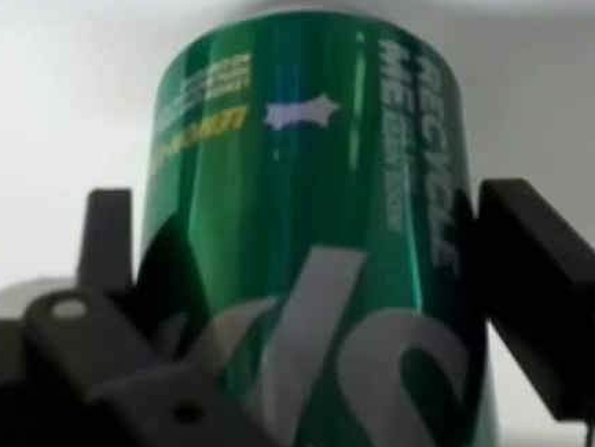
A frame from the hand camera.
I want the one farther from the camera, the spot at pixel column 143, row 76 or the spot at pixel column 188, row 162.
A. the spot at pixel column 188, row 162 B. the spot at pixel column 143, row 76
B.
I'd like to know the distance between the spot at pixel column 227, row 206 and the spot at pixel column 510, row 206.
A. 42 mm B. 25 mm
A.
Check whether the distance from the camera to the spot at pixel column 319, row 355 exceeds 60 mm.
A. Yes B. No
A.
